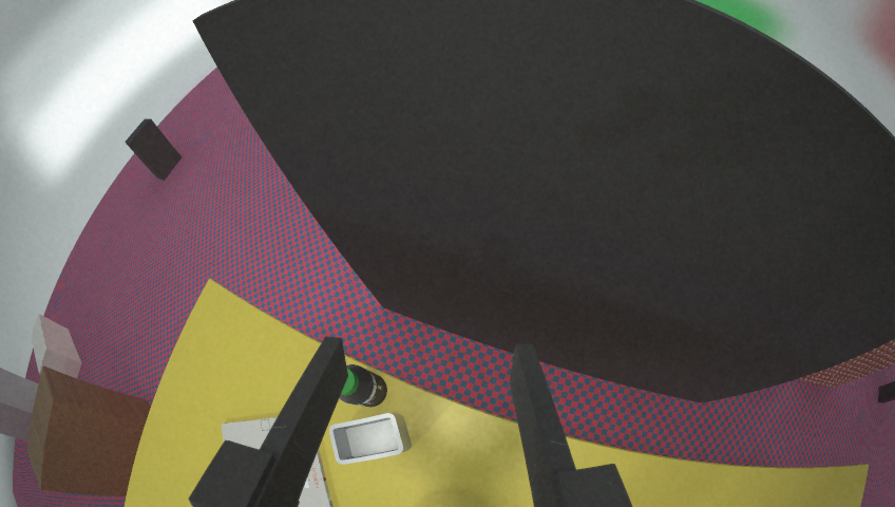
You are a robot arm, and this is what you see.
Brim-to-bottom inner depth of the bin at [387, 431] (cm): 4.2 cm
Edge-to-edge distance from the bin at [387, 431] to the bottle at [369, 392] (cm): 1.7 cm
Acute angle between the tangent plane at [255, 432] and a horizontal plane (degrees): 0 deg
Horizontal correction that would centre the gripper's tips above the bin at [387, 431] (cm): 12.3 cm
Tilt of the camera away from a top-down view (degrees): 29 deg
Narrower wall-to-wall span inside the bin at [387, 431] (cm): 4.0 cm
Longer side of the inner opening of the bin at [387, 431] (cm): 7.5 cm
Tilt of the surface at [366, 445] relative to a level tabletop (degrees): 0 deg
